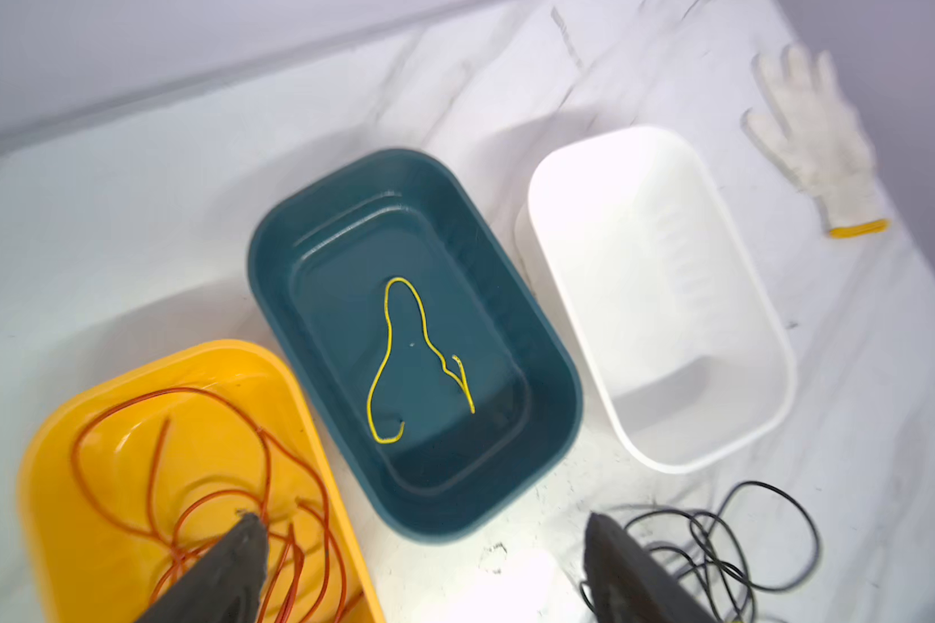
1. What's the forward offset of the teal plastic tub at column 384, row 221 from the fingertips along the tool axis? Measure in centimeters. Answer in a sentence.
In the gripper's forward direction, the gap from the tips to the teal plastic tub at column 384, row 221 measures 27.3 cm.
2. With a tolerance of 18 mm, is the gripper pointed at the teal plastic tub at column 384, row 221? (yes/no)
no
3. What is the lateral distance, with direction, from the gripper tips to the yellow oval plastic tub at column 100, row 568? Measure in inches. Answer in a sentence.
The lateral move that lines the hand up with the yellow oval plastic tub at column 100, row 568 is 8.2 in left.
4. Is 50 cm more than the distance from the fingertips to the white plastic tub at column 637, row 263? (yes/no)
yes
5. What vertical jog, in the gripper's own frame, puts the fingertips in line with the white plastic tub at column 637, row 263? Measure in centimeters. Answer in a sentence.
The TCP, moving up or down in the end effector's frame to center on the white plastic tub at column 637, row 263, needs to go 2.9 cm down.
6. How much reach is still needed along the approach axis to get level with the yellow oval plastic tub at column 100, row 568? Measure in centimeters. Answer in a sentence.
The yellow oval plastic tub at column 100, row 568 lies ahead of the gripper tips, along the gripper axis, by 9.4 cm.
